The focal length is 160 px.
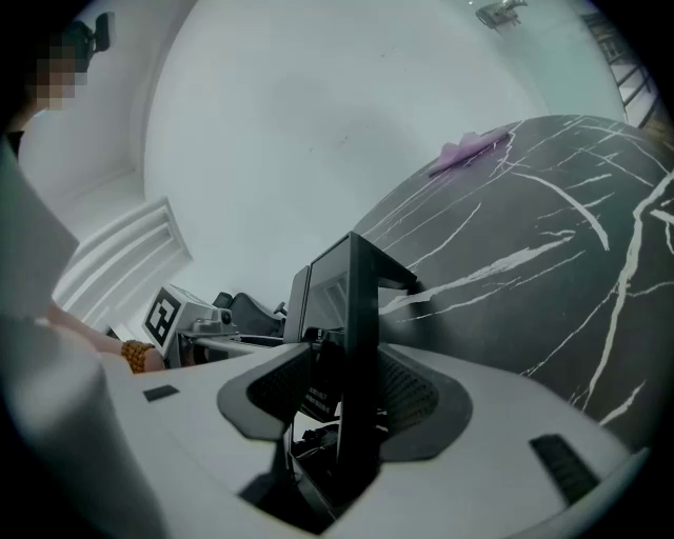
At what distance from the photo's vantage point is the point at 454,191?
23.4cm

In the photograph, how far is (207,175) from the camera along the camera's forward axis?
0.736 meters

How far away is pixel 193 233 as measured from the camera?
1076 mm

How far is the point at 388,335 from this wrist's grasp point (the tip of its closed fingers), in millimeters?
73

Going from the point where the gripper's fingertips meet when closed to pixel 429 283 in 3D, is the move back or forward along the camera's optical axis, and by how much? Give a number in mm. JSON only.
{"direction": "forward", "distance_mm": 48}

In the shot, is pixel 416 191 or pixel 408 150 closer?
pixel 416 191

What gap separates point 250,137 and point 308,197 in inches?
16.94

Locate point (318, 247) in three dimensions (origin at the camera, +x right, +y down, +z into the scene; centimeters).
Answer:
(-11.4, -10.1, 86.2)

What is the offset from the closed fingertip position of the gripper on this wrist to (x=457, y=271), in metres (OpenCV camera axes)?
(0.123, -0.048, 0.028)

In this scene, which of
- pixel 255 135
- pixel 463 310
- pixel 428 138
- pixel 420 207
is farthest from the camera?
pixel 255 135

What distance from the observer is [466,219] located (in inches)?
6.66

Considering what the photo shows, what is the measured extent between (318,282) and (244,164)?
0.905 meters

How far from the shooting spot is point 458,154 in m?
0.281

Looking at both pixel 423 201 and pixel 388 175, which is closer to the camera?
pixel 423 201

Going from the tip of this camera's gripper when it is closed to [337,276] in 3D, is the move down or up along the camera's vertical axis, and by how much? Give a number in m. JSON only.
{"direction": "up", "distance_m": 0.046}

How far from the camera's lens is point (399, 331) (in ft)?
0.469

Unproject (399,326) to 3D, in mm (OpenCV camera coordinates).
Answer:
(60, 60, 146)

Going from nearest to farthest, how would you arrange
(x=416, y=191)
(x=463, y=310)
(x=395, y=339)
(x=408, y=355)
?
(x=408, y=355), (x=463, y=310), (x=395, y=339), (x=416, y=191)

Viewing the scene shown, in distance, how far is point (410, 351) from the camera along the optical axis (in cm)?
8.0

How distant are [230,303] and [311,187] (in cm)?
125.9

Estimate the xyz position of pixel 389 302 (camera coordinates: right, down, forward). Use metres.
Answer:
(0.060, 0.044, 0.184)

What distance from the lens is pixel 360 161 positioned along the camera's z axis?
1.887ft

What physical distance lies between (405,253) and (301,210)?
2.156 feet

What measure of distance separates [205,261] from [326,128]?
151.5 cm

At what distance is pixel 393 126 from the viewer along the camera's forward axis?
1.539 ft

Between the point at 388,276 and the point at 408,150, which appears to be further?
the point at 408,150

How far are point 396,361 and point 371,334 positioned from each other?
0.028 m
